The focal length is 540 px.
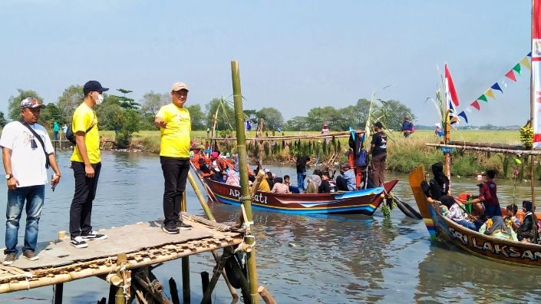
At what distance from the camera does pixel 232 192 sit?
59.2 ft

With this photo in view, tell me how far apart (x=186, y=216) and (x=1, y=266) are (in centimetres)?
289

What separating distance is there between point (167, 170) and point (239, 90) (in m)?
1.33

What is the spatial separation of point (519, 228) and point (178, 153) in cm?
700

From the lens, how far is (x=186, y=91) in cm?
657

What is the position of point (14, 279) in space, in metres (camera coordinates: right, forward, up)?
(-2.26, 4.77, -1.13)

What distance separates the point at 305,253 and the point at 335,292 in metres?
2.56

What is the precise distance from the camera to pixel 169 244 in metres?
5.99

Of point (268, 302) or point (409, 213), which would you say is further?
point (409, 213)

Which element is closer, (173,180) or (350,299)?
(173,180)

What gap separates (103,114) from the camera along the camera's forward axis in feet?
218

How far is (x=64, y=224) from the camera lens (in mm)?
15086

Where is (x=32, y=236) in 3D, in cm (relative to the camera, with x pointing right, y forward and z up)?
(-240, 543, -85)

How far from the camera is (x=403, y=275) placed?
405 inches

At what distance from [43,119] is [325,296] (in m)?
57.3

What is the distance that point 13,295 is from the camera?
8.82 metres

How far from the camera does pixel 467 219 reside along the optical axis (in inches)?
451

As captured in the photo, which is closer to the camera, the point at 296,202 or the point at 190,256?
the point at 190,256

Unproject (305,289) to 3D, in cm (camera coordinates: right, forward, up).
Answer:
(60, 938, -238)

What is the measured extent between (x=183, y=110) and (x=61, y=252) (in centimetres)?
218

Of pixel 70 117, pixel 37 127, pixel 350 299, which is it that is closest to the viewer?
pixel 37 127

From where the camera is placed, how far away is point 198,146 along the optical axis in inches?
968

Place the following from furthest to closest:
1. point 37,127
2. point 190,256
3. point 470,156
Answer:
1. point 470,156
2. point 190,256
3. point 37,127
